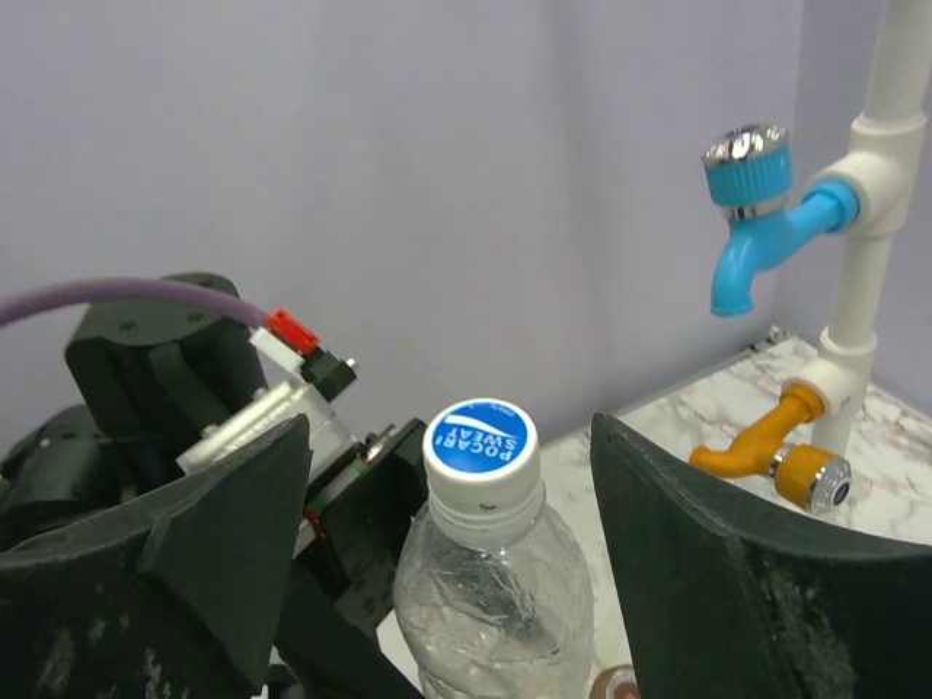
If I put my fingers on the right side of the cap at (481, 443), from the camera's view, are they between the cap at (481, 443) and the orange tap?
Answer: yes
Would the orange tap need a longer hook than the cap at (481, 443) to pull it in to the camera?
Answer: yes
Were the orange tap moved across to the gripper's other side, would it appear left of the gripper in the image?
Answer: yes
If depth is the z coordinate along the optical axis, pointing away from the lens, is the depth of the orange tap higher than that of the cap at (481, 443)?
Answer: yes
